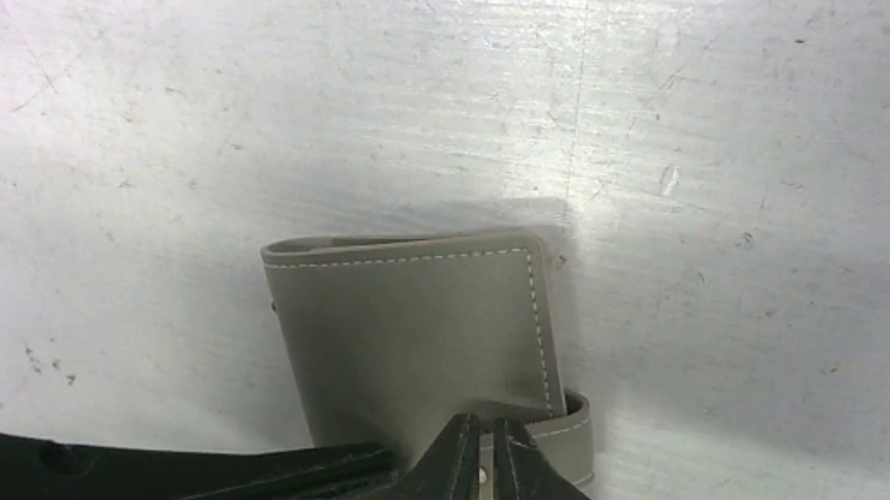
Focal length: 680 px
> How far left/right must the TCP travel to sit in line with the grey card holder near (408, 332)?
19 mm left
> How far forward of the tool tip is the grey card holder near (408, 332), along the tool axis?
approx. 28 mm
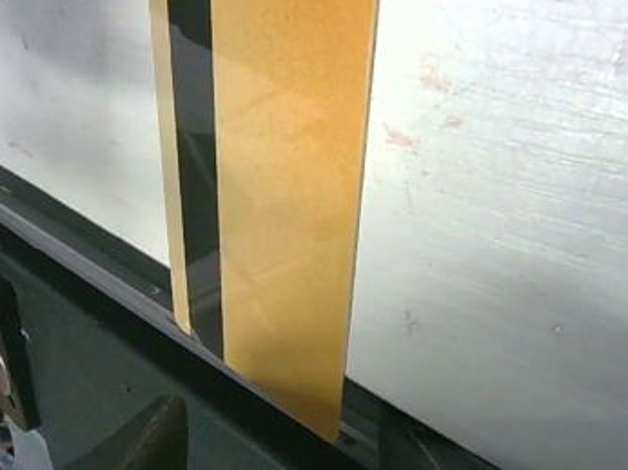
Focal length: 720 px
> How far left/right must the TCP travel to sit in line with the gold credit card near (262, 29)?
3 mm left
> How far forward of the tool tip is the gold credit card near (262, 29), along the tool axis?
approx. 26 mm
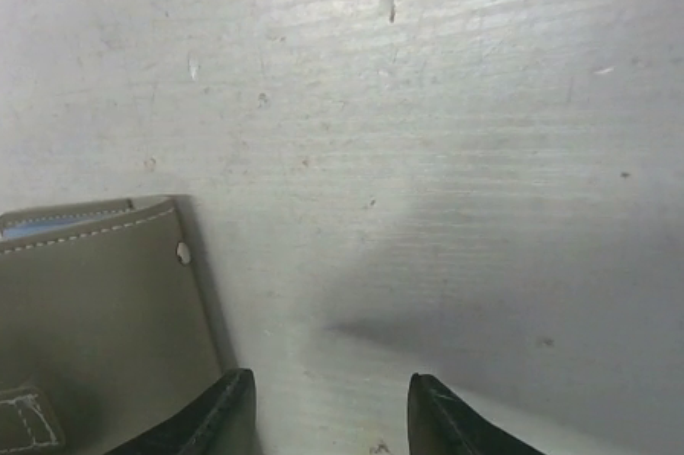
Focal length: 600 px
> How far left/right must the TCP travel to sit in line with the grey card holder near (64, 329)?
73 mm left
> How far forward of the tool tip is the grey card holder near (64, 329), along the tool axis?
approx. 20 mm
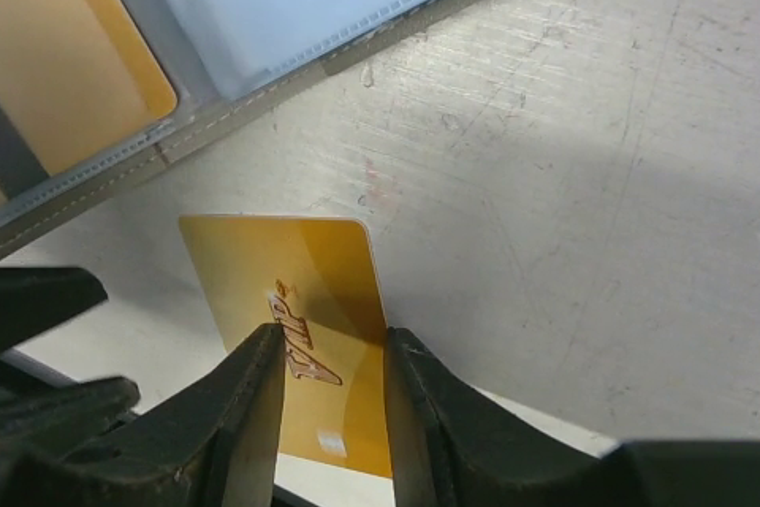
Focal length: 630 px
> How far left/right must the TCP travel to sit in line with the grey card holder near (35, 67)?
58 mm left
> How far forward of the tool tip is the grey card holder near (35, 67), along the tool axis?
approx. 25 mm
